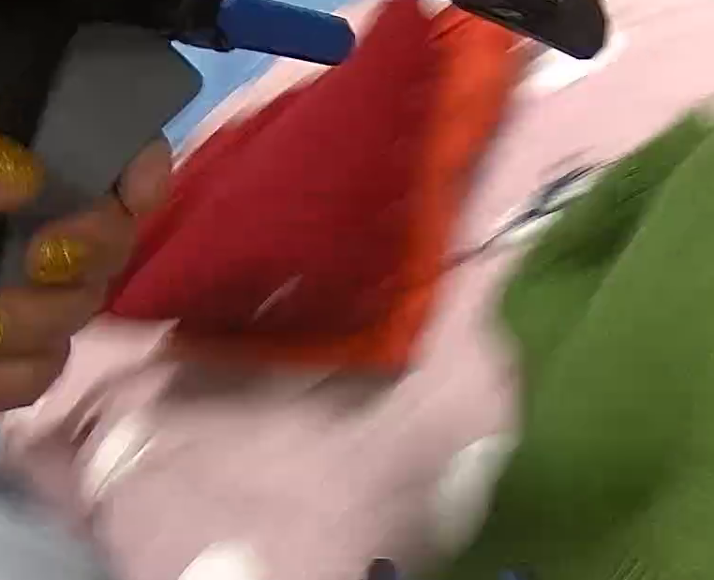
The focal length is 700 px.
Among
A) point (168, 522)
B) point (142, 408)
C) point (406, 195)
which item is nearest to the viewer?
point (406, 195)

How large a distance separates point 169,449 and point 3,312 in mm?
449

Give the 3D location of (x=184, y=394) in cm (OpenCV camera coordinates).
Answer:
(-15.6, 8.9, 61.0)

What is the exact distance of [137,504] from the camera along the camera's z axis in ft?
1.861

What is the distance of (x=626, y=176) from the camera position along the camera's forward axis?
35.8cm

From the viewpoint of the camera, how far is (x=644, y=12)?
21.11 inches

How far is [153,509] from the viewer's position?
547 mm

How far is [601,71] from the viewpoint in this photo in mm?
520

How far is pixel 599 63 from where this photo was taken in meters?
0.528

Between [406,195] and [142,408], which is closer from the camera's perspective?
[406,195]

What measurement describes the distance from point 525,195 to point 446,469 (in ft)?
0.684

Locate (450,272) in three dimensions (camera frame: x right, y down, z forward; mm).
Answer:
(62, -12, 471)

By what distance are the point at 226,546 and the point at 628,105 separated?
1.415 feet

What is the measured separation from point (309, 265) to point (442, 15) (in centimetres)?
21.7

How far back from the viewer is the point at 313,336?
1.660 ft

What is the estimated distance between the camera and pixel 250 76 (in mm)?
775

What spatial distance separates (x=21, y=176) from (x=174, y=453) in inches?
18.42

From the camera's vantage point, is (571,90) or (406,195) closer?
(406,195)

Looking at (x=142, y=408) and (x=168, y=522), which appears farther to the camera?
(x=142, y=408)

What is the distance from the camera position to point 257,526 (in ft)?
1.507

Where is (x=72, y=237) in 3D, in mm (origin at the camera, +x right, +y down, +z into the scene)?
(-69, -15, 161)

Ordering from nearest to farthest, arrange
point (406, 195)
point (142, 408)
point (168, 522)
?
point (406, 195), point (168, 522), point (142, 408)

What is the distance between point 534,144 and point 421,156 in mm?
116
